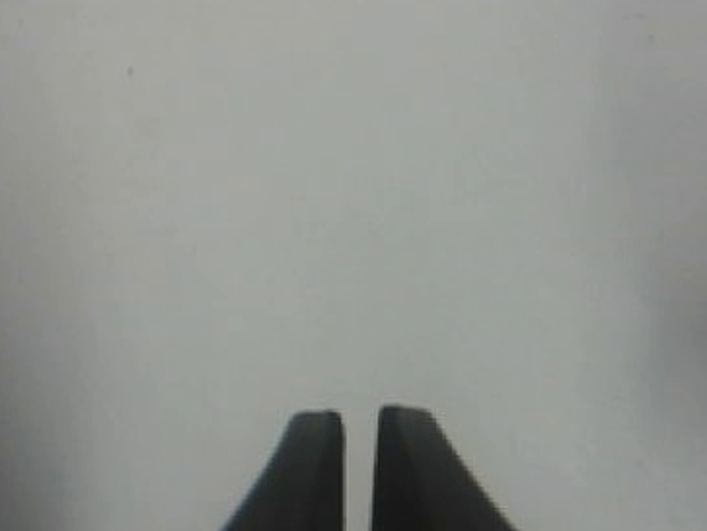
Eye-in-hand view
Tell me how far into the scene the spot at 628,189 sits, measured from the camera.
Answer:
The spot at 628,189 sits about 198 mm away.
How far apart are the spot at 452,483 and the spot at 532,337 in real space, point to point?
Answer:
My estimate is 115 mm.
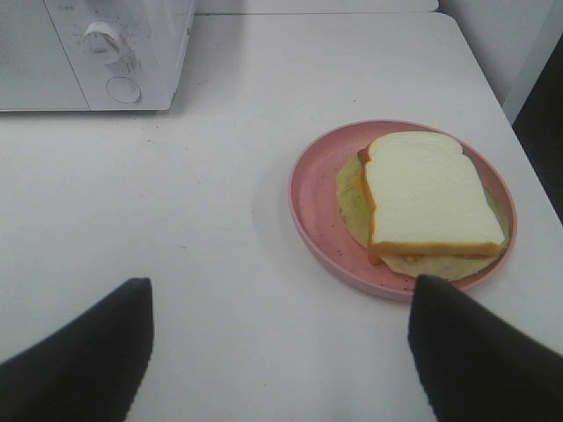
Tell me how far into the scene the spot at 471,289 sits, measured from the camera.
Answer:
The spot at 471,289 sits about 370 mm away.
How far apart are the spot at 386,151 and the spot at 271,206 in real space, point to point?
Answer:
My estimate is 121 mm.
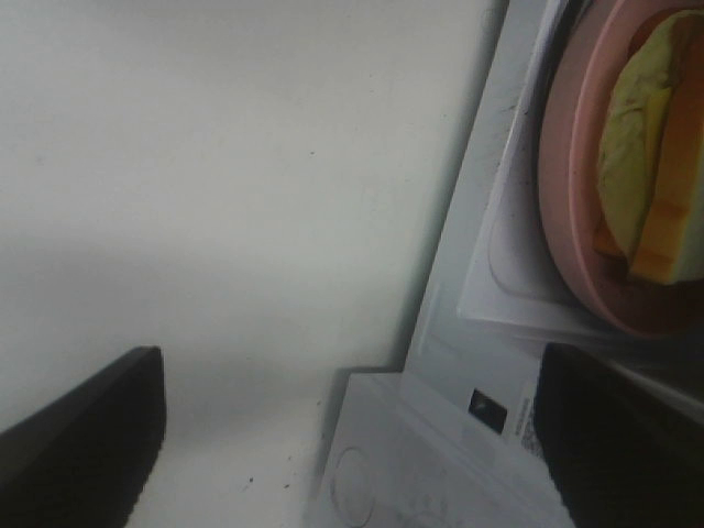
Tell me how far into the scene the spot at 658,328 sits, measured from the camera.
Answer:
The spot at 658,328 sits about 293 mm away.
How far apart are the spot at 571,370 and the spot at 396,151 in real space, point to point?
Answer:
My estimate is 208 mm.
